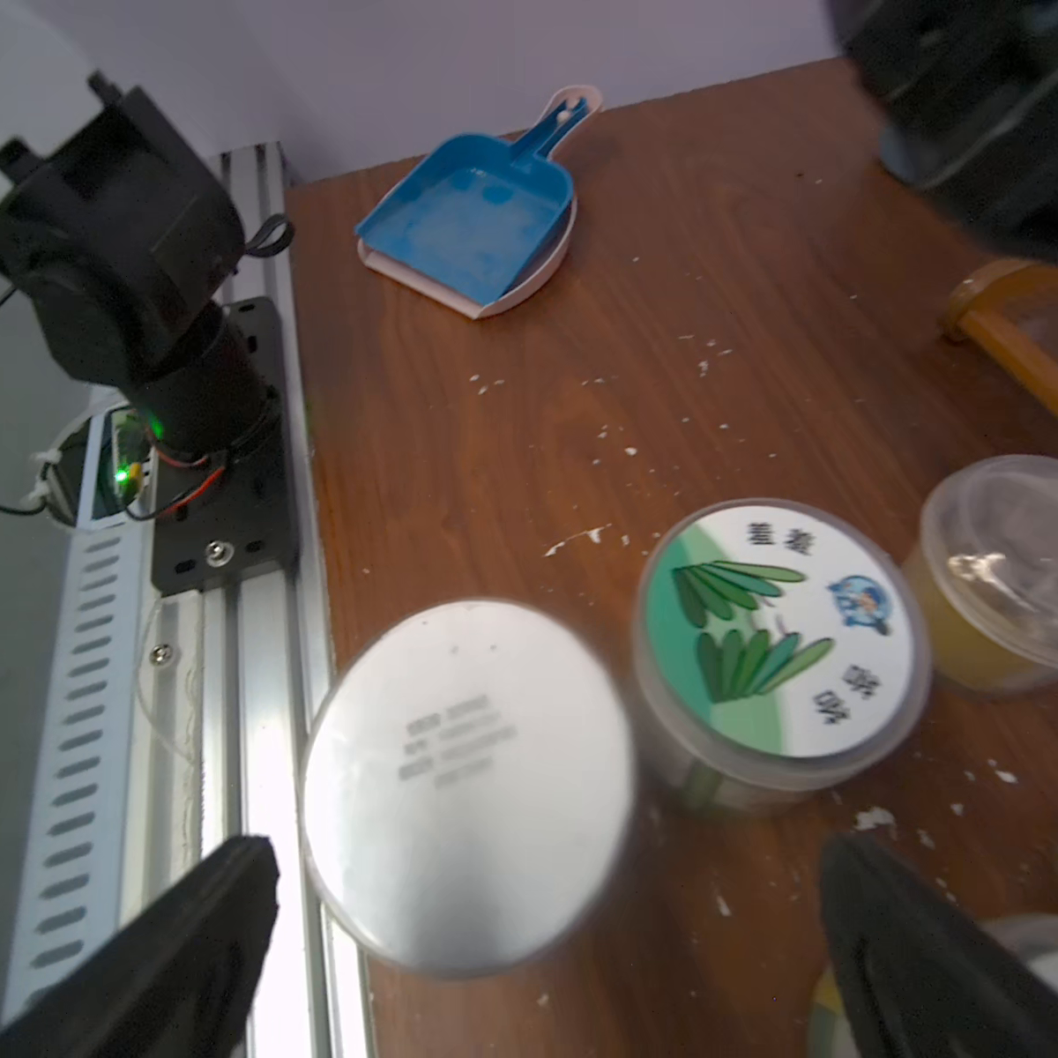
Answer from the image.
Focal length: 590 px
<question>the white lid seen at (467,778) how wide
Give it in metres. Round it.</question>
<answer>0.08m.</answer>
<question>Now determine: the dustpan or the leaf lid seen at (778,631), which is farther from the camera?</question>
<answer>The dustpan.</answer>
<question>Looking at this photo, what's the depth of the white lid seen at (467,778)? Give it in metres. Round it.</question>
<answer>0.15m.</answer>
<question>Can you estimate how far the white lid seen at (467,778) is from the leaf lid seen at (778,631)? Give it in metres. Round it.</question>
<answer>0.10m.</answer>
